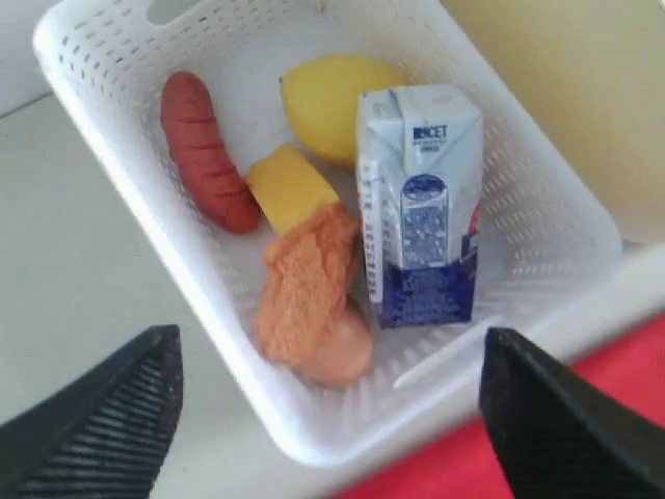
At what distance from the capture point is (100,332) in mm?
279

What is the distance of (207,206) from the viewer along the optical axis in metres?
0.258

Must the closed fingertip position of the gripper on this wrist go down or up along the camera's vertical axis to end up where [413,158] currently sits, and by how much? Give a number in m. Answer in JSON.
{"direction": "up", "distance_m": 0.057}

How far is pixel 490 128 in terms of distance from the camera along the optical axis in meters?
0.207

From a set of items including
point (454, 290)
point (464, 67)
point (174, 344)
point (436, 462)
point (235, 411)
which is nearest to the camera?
point (174, 344)

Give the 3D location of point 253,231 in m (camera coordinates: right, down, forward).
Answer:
(-0.042, 0.003, 0.275)

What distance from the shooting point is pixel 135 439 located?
94mm

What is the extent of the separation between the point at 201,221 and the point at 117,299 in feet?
0.213

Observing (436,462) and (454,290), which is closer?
(454,290)

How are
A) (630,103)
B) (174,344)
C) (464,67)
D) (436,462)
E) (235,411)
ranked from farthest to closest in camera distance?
(235,411)
(436,462)
(464,67)
(630,103)
(174,344)

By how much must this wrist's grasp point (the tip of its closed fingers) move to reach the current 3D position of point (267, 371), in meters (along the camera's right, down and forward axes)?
(-0.027, 0.026, 0.085)

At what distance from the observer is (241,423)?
26.9cm

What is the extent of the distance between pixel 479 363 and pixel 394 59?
154mm

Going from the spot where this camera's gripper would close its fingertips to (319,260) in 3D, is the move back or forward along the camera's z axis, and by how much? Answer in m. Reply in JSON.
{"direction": "forward", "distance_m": 0.094}

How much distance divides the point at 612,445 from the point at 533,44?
18.6 centimetres

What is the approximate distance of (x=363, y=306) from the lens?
0.825 feet

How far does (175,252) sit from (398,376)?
0.109 meters

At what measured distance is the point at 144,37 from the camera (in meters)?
0.247

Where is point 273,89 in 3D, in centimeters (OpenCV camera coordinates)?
(-3.2, -7.7, 29.0)

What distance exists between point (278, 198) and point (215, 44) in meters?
0.098

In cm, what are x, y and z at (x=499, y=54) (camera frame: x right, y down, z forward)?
(8.3, -8.4, 25.3)

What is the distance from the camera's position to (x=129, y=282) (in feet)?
0.925

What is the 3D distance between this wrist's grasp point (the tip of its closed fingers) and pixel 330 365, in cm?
11.4

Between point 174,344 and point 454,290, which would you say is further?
point 454,290

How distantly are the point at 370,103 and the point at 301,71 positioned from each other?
0.057m

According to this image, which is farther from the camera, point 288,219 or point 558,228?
point 288,219

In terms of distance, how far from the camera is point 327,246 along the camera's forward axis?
219mm
